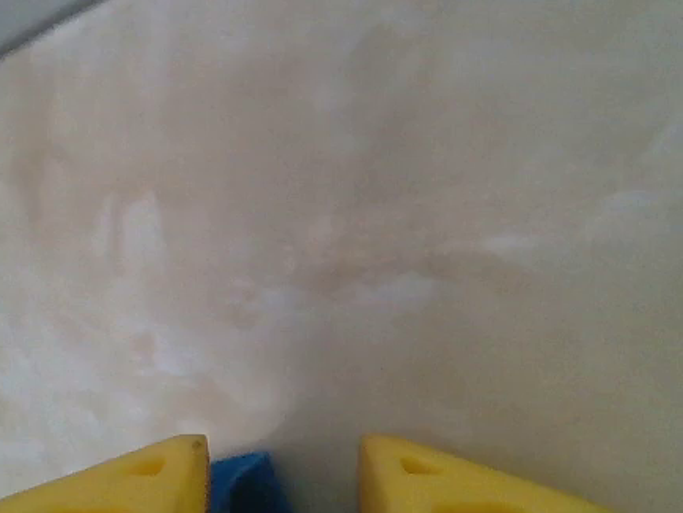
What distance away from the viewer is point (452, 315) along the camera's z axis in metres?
0.092

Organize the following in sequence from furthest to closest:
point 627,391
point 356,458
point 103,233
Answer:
point 103,233 → point 356,458 → point 627,391

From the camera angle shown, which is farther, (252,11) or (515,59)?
(252,11)

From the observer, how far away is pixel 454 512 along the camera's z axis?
7.3 cm

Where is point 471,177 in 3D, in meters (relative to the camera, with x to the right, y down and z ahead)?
(0.018, -0.011, 0.090)

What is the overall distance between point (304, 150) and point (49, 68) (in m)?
0.081

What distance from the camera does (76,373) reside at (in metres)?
0.139

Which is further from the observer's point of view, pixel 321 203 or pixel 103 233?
pixel 103 233

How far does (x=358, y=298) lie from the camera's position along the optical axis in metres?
0.100

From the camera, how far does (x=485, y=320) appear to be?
8.9 cm

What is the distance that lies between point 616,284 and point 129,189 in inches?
3.71

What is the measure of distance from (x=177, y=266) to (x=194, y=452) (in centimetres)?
4.7

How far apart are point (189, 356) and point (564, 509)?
0.238 ft

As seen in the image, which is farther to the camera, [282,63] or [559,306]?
[282,63]

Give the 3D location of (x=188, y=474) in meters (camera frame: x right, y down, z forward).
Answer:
(-0.019, 0.027, 0.077)

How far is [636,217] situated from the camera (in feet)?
0.260

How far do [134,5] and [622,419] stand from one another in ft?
0.388

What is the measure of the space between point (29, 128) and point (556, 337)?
13.2cm

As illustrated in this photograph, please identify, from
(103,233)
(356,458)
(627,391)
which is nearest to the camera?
(627,391)

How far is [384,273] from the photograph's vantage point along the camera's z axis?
9.7 centimetres

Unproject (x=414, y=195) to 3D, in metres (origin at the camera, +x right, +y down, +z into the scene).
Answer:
(0.011, -0.009, 0.095)

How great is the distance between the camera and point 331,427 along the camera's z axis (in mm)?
103

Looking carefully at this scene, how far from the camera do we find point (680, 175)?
7.7 cm
